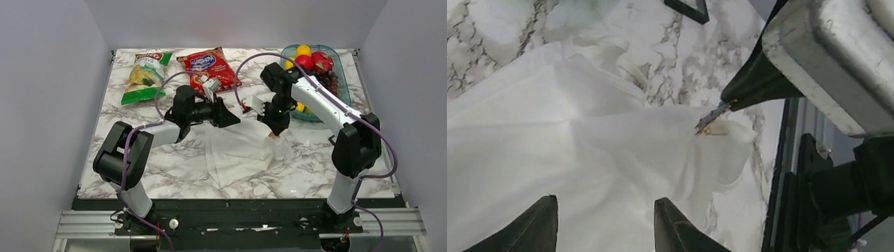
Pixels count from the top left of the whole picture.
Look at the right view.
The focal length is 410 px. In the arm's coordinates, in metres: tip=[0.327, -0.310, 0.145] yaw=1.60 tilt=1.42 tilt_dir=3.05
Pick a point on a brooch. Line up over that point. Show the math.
Brooch: pixel (707, 123)
Where the gripper would land: (605, 206)
Error right in the image ≈ 0.093 m
Error up in the image ≈ 0.084 m
Image right, in the arm's axes = (cos(yaw), sin(yaw)) = (cos(1.60), sin(1.60)) = (-0.029, 1.000)
Image up, in the arm's axes = (-sin(yaw), cos(yaw)) = (-1.000, -0.029)
Move = error right · image right + error up · image up = 0.093 · (-0.029, 1.000) + 0.084 · (-1.000, -0.029) = (-0.087, 0.091) m
New position = tip + move = (0.327, -0.310) + (-0.087, 0.091) = (0.240, -0.219) m
Length of the move = √((-0.087)² + 0.091²) = 0.126 m
Lined up before the move (within 0.02 m)? 0.126 ≥ 0.02, so no
